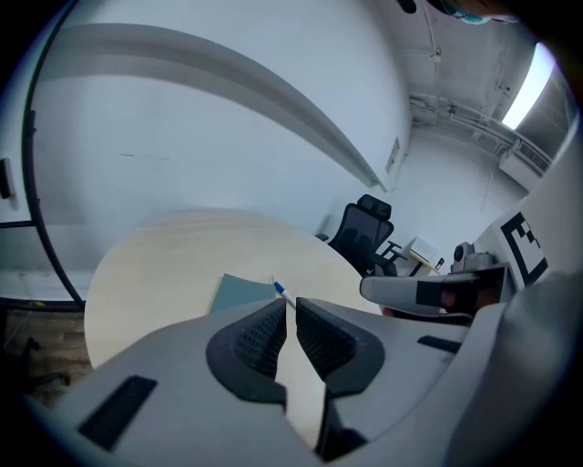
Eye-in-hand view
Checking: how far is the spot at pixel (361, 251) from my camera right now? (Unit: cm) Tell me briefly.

The range from the camera to the spot at pixel (361, 251) is 131.3cm.

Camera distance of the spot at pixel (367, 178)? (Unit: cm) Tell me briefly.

From where the picture was taken, the spot at pixel (367, 178) is about 175.9cm away.

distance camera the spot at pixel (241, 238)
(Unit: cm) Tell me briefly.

Seen from the camera, the spot at pixel (241, 238) lies at a depth of 58.9cm.

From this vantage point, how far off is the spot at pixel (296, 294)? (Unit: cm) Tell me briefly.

Seen from the camera, the spot at pixel (296, 294) lies at a depth of 42.0cm.

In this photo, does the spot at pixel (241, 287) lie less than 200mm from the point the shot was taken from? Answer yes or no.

No

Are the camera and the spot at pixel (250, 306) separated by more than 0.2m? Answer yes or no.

No

